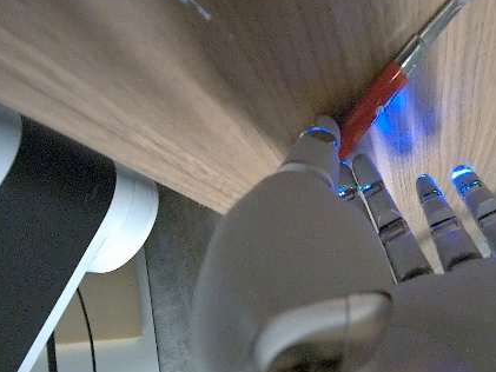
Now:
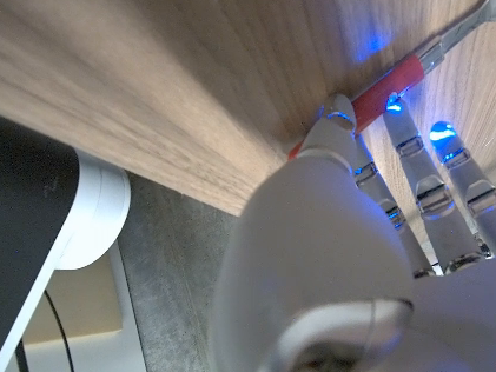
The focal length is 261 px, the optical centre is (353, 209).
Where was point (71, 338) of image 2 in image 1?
[96, 341]
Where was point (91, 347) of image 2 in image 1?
[113, 352]
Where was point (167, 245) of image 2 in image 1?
[190, 256]
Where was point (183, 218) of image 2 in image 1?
[206, 231]
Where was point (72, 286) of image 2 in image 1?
[101, 290]
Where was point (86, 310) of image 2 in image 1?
[111, 315]
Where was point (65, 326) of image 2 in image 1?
[92, 329]
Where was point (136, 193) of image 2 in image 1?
[164, 206]
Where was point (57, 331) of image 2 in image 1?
[85, 333]
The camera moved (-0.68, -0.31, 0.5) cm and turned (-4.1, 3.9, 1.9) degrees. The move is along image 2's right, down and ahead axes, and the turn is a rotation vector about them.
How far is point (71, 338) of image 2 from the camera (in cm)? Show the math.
Same point in image 1: (96, 341)
Lens distortion: small, but non-square pixels can throw off triangulation
Depth by eye ≈ 78.9 cm
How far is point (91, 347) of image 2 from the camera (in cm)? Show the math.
Same point in image 1: (113, 352)
Lens distortion: small, but non-square pixels can throw off triangulation
Depth by eye ≈ 83.1 cm
